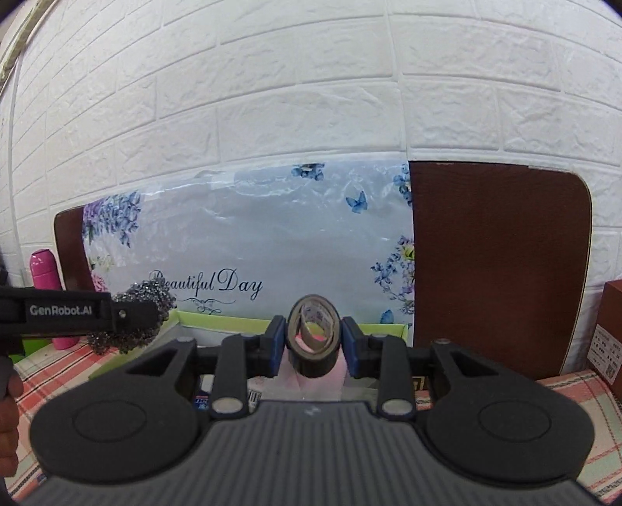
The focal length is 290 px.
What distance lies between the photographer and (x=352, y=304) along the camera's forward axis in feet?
0.93

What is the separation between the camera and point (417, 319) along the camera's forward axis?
27.4 cm

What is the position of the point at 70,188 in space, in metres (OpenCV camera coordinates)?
(-0.459, -0.120, 0.397)

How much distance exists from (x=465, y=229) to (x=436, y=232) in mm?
28

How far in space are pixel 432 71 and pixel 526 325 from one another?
284 millimetres

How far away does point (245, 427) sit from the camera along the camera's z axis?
0.161 feet

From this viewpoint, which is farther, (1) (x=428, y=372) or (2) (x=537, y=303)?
(2) (x=537, y=303)

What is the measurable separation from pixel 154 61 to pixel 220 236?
278 millimetres

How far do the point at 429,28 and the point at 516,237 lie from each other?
232 mm

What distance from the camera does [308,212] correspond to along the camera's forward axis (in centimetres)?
27.4

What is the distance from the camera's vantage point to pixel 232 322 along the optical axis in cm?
31.5

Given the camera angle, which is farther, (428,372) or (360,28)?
(360,28)

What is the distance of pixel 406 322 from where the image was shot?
0.904 ft

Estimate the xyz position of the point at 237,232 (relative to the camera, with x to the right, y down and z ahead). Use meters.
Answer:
(-0.078, -0.020, 0.297)

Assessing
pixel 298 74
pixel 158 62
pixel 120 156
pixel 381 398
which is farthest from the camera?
pixel 120 156

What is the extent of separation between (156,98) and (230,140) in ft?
0.47

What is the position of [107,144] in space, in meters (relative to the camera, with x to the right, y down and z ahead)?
(-0.323, -0.169, 0.349)

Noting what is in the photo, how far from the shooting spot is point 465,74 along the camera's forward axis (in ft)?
0.73

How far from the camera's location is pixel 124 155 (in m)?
0.34

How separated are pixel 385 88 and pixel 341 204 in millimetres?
127

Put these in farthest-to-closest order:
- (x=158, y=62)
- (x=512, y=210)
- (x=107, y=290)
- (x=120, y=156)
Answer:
(x=107, y=290)
(x=120, y=156)
(x=158, y=62)
(x=512, y=210)

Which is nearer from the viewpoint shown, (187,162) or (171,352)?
(171,352)

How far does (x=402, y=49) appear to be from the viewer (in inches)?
9.11
